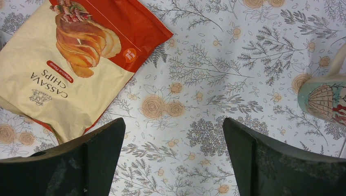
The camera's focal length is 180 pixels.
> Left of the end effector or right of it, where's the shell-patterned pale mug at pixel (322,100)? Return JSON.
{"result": "right"}
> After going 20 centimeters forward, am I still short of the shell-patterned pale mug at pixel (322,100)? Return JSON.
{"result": false}
